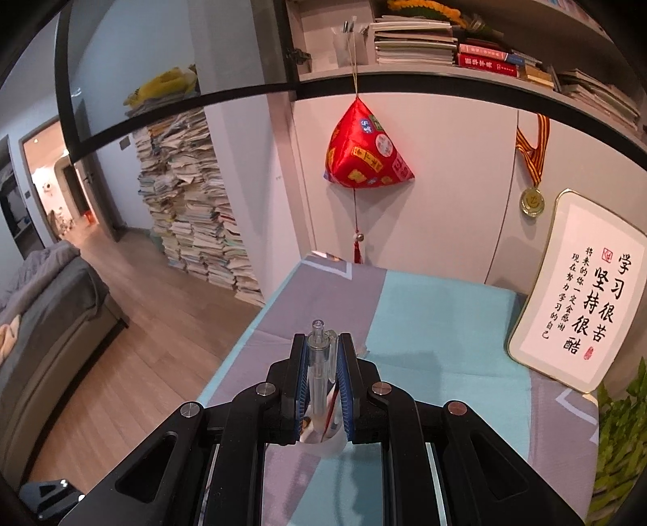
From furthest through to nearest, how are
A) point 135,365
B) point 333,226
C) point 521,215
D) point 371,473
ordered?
1. point 135,365
2. point 333,226
3. point 521,215
4. point 371,473

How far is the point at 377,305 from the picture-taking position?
0.386 m

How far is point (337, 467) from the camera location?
212 millimetres

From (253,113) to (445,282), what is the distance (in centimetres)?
56.4

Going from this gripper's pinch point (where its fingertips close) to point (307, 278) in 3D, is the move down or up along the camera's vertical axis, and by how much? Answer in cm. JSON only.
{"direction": "up", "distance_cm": 3.3}

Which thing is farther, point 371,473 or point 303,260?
point 303,260

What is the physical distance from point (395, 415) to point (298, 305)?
34.7 centimetres

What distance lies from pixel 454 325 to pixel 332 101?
519mm

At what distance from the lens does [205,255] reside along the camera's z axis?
3.945 ft

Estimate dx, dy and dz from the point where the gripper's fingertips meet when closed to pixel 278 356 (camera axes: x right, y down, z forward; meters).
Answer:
(-0.062, 0.076, 0.207)

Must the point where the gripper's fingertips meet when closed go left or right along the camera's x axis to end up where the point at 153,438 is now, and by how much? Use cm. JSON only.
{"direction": "left", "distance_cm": 5.0}

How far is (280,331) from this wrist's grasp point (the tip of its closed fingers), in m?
0.253

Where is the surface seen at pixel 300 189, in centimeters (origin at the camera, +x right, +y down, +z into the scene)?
(-5.9, -24.4, 66.4)

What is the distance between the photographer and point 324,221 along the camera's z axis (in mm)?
706

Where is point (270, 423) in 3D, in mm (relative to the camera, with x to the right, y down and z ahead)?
(-16, 46, 68)

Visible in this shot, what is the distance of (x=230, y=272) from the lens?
1.188 meters

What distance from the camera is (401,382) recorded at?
0.924 feet

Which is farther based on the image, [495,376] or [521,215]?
[521,215]

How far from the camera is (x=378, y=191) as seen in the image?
1.885ft

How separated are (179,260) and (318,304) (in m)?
1.363

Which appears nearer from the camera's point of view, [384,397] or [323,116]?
[384,397]

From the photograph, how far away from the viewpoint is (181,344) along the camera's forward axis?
1.026 m

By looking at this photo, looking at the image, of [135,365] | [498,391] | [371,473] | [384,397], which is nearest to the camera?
[384,397]

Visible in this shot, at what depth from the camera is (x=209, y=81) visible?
0.309 metres

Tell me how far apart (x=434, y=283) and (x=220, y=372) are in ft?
1.229

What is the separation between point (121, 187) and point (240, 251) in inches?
87.43

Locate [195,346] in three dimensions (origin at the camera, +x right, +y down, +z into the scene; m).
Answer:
(-0.581, 0.320, 1.009)
